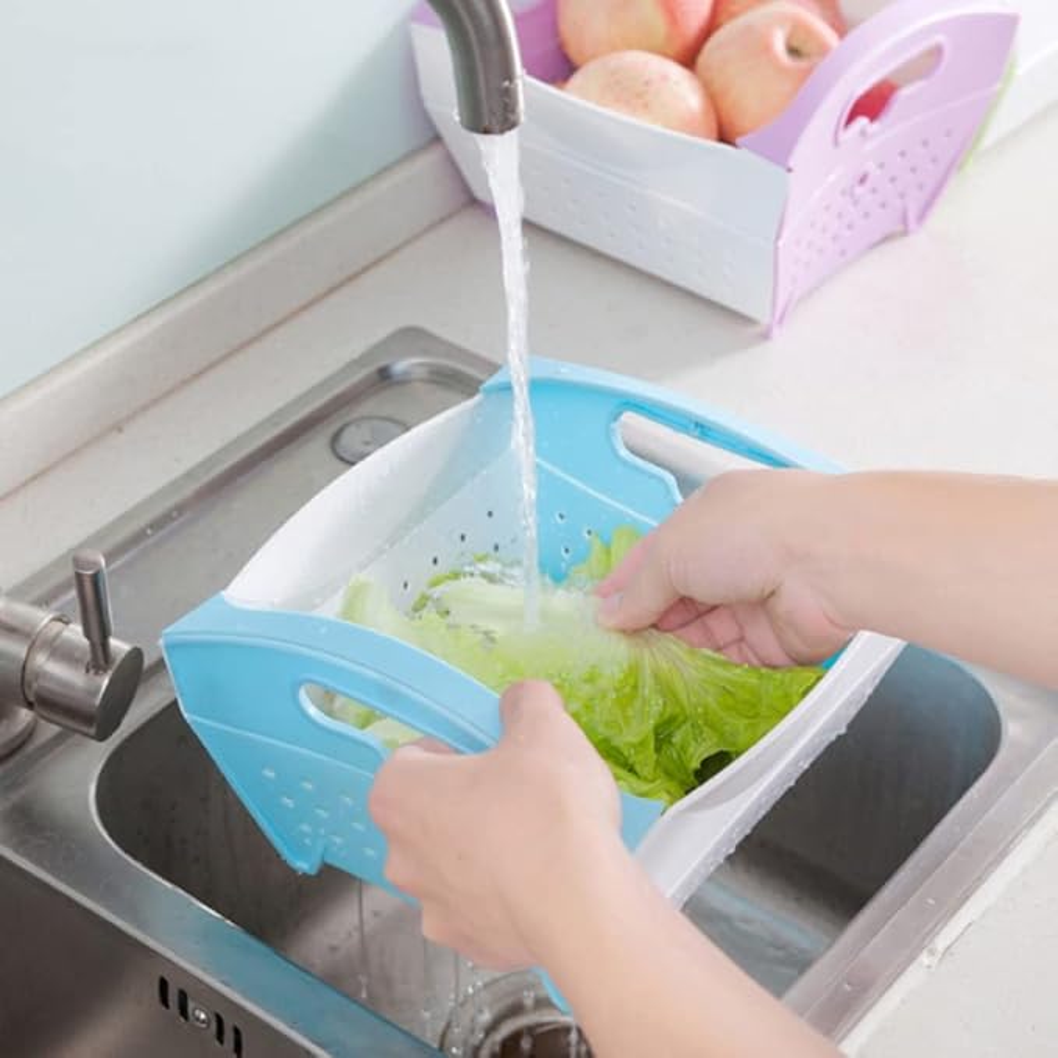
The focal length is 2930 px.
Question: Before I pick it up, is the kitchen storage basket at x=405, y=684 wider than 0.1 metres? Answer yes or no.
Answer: yes

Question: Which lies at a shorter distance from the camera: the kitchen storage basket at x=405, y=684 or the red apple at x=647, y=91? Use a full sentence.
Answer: When the kitchen storage basket at x=405, y=684 and the red apple at x=647, y=91 are compared by distance to the camera, the closer is the kitchen storage basket.

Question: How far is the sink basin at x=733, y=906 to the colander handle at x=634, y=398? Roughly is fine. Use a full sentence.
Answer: The 3D distance between the sink basin at x=733, y=906 and the colander handle at x=634, y=398 comes to 0.3 metres.

